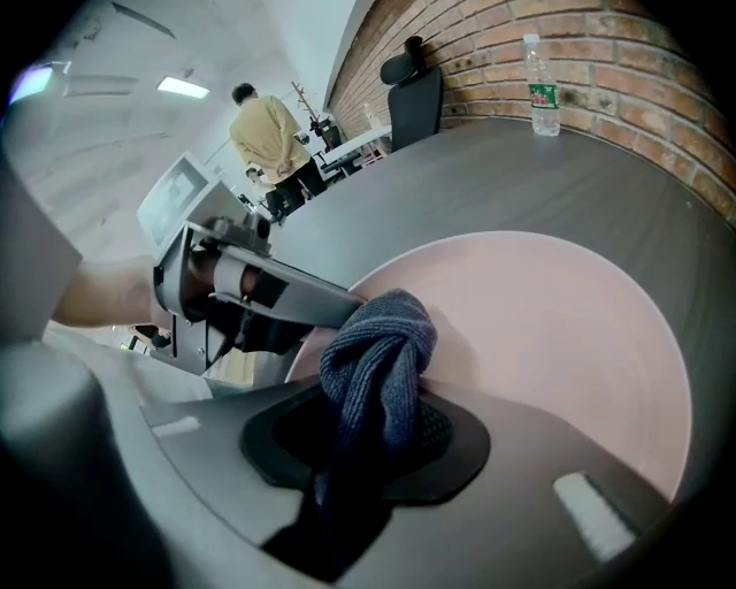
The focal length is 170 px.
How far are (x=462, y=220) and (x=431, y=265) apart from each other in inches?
3.46

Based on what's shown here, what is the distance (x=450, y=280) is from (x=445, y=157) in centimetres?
32.1

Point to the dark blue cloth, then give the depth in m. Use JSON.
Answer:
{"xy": [381, 344], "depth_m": 0.080}

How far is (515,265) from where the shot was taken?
0.104 meters

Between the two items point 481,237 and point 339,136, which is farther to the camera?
point 339,136

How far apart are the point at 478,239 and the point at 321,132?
11.881 feet

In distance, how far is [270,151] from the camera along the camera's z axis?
99.2 centimetres

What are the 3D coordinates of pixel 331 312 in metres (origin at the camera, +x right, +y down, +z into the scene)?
(-0.024, 0.016, 0.113)

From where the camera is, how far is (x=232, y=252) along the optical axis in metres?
0.089

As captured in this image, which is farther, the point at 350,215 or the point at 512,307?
the point at 350,215

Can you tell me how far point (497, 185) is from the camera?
0.590ft

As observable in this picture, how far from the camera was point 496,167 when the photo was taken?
8.03 inches

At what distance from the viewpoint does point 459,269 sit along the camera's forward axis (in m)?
0.127

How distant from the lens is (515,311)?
0.098m

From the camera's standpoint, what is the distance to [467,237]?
12.1cm

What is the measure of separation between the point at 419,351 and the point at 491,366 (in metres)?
0.053

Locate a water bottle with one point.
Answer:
(541, 70)

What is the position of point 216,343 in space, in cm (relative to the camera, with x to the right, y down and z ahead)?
(-11.3, 4.1, 10.2)
